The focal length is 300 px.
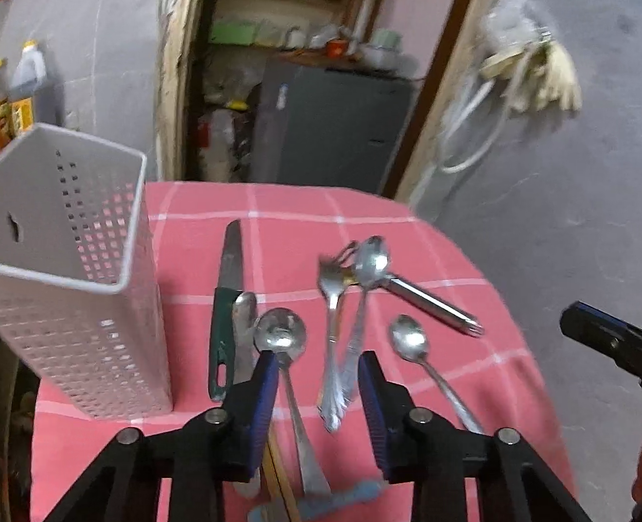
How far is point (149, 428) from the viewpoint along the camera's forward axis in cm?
15.4

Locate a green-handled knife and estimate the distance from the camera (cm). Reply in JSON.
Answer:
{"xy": [225, 315], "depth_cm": 23.3}

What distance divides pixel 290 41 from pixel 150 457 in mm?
1930

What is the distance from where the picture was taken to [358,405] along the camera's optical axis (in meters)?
0.21

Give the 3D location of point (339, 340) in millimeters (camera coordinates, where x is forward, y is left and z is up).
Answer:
(245, -15, -66)

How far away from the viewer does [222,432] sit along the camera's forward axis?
2.62 inches

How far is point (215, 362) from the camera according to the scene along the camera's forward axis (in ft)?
0.67

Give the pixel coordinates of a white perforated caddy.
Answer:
[60,285]

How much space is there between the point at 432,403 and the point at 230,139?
156.2 cm

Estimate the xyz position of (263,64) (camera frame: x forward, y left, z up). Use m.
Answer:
(1.527, 0.343, 1.204)

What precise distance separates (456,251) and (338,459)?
0.29 metres

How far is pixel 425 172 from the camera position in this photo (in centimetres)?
85.7

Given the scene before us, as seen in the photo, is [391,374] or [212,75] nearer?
[391,374]

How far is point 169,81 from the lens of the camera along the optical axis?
51.1 centimetres

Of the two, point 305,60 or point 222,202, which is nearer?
point 222,202

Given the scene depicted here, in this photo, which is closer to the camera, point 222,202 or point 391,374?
point 391,374

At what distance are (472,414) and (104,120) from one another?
825mm

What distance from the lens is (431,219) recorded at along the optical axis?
3.214 feet

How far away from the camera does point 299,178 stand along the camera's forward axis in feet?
3.86
